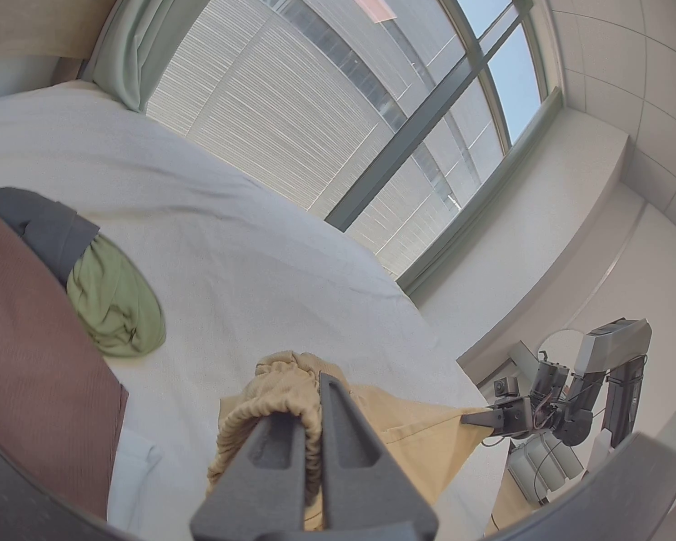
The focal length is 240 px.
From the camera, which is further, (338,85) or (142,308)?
(338,85)

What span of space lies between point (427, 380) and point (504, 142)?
2.314m

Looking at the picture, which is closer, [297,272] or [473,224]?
[297,272]

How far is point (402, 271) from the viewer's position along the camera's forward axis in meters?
2.204

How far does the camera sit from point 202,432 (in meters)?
0.185

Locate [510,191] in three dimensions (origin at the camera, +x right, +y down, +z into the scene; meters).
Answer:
(1.623, -0.697, 1.882)

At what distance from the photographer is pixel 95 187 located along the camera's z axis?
0.821 feet

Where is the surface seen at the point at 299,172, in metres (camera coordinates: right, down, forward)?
(-0.220, -0.577, 1.303)

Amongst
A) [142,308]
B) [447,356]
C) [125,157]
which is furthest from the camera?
[447,356]

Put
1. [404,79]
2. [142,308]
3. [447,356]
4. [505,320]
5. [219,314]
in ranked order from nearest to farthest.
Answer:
[142,308]
[219,314]
[447,356]
[404,79]
[505,320]

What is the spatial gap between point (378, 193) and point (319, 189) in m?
0.409

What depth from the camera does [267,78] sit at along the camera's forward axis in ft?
2.859

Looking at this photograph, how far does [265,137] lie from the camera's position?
1.070 m

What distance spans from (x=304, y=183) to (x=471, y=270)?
1.605m

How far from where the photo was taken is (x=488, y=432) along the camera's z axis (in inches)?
10.85

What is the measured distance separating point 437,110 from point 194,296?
1.664m

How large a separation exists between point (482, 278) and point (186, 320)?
2182mm

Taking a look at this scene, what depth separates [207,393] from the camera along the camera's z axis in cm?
22.1

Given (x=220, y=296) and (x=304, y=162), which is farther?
(x=304, y=162)

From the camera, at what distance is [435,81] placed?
126.6 cm

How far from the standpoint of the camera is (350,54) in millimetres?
955

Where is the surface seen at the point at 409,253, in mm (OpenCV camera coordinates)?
(665, -149, 2155)

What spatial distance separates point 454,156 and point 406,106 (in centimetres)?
61.8
